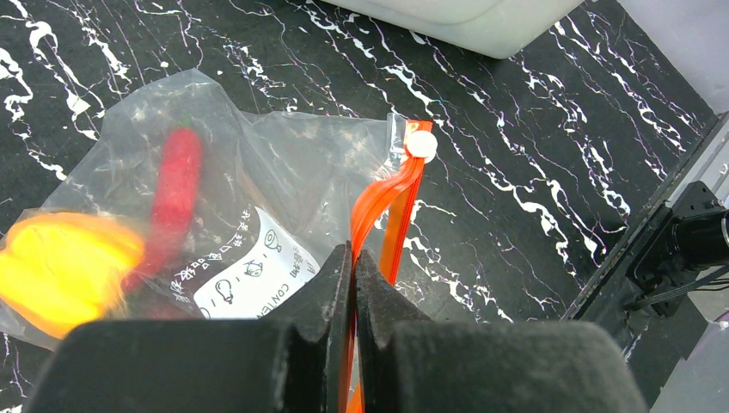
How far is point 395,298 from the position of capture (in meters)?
0.093

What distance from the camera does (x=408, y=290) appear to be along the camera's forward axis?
0.351 meters

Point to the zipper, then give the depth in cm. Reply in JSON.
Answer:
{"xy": [373, 200], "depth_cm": 14.7}

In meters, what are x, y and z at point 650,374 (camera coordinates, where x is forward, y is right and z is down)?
(0.401, 0.320, 0.180)

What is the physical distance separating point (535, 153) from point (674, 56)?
345 mm

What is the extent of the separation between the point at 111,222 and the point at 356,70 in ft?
0.888

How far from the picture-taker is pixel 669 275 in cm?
43.4

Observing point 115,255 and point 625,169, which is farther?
point 625,169

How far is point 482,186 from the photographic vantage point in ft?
1.324

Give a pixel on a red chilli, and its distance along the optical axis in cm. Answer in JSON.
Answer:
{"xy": [175, 184], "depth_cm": 31.4}

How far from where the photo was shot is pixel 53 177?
0.293 m

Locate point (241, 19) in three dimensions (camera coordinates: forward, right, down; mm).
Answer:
(374, -117, -193)

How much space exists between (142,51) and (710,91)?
78.2 centimetres

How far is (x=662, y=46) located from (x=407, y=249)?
54.2 centimetres

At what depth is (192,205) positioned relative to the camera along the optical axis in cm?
31.5

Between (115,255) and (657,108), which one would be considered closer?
(115,255)

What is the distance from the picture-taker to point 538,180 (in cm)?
42.7

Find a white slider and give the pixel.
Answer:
[419, 143]

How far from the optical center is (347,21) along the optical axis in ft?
1.343

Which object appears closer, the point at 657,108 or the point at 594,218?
the point at 594,218
